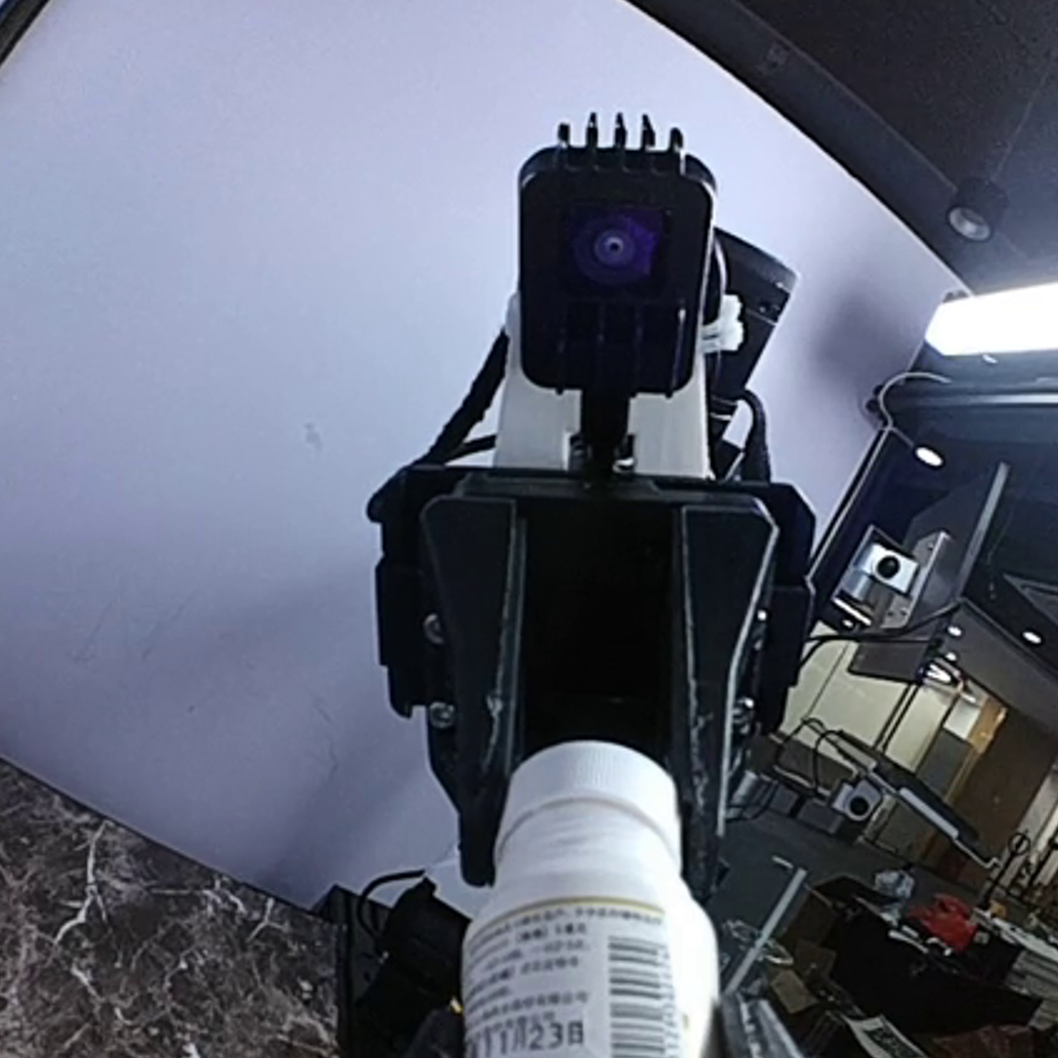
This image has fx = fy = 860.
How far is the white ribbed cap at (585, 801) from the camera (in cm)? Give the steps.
Actual span ~ 2.4 cm
Edges: (507, 799), (675, 804)
Span in the image = sqrt((675 - 507)**2 + (804 - 799)**2) = 168 px
Distance = focal length * actual span / span in the image = 860 * 2.4 / 168 = 12.3 cm
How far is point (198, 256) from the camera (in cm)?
68.7
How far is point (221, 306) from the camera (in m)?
0.701
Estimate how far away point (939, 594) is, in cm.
78.4
